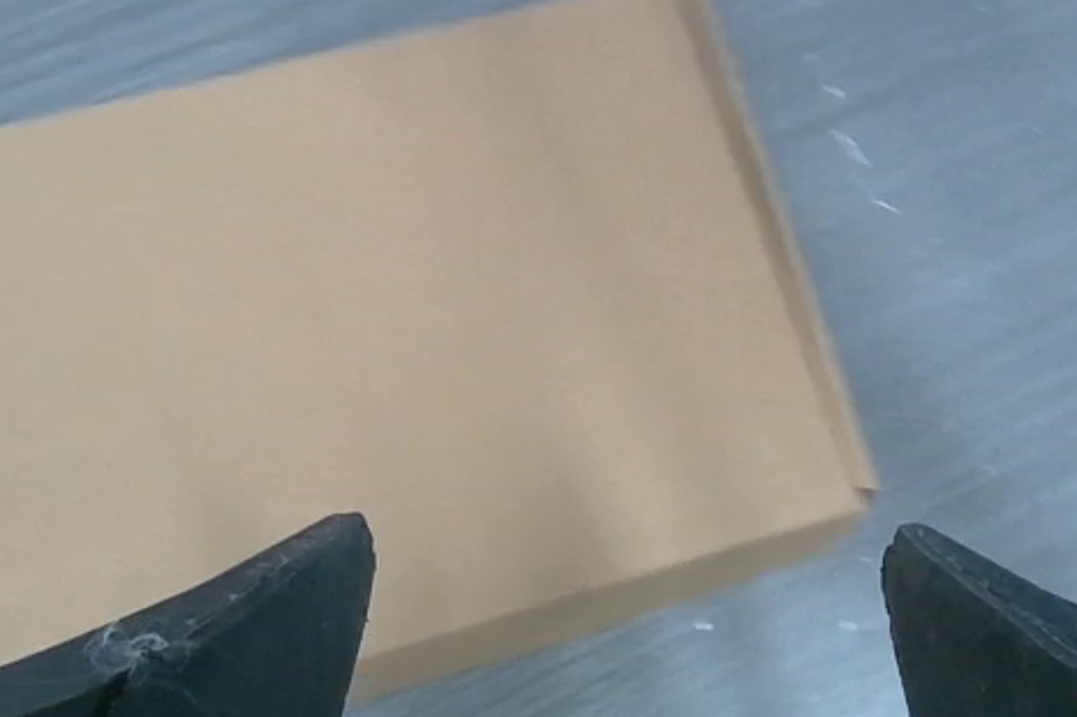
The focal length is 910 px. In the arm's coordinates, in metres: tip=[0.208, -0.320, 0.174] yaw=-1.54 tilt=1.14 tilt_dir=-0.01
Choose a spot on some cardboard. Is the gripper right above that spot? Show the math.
Cardboard: pixel (463, 285)
Going straight down, the gripper lands at: (593, 585)
Error right in the picture ~ -0.039 m
Error up in the picture ~ 0.084 m
Picture right, in the arm's axes = (cos(yaw), sin(yaw)) = (cos(-1.54), sin(-1.54)) = (0.031, -1.000)
Picture up, in the arm's axes = (-sin(yaw), cos(yaw)) = (1.000, 0.031)
Move = error right * picture right + error up * picture up = -0.039 * (0.031, -1.000) + 0.084 * (1.000, 0.031) = (0.083, 0.042) m
Goal = tip + move = (0.208, -0.320) + (0.083, 0.042) = (0.291, -0.278) m
Distance to move = sqrt(0.083**2 + 0.042**2) = 0.093 m
Lined up (within 0.02 m)? 0.093 >= 0.02, so no
